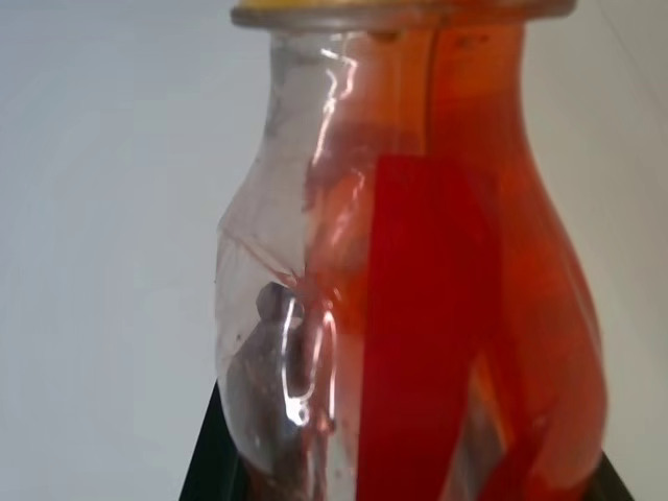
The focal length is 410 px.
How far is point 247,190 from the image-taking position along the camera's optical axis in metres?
0.211

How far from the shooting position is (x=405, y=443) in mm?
60

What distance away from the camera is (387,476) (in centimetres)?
5.6

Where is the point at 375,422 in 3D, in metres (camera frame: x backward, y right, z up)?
(-0.064, 0.006, -0.027)

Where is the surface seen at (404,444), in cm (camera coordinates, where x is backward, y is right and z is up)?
(-6.0, 1.0, -2.8)

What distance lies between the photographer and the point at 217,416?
0.062m

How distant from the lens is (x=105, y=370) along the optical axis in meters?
0.339

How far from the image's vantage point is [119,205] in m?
0.363

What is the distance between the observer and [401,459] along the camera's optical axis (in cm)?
5.8

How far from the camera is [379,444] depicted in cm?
6.1

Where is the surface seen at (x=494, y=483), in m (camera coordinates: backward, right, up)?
(-0.052, 0.021, -0.030)

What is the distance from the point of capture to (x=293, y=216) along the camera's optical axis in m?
0.191
